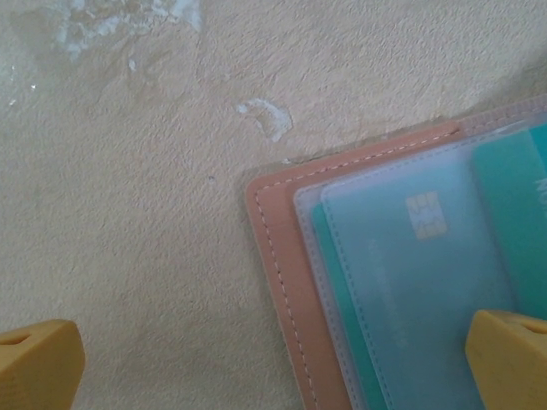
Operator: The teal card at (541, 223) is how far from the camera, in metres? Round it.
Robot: 0.09 m, roughly.
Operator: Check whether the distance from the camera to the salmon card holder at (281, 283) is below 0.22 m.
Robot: Yes
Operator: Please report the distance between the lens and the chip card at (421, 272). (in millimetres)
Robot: Around 97 mm.
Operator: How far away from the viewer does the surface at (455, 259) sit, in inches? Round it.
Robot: Roughly 4 in from the viewpoint.
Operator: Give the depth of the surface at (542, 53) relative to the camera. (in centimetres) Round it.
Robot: It's about 10 cm away.
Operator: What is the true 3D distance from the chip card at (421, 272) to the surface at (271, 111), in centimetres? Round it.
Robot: About 6 cm.
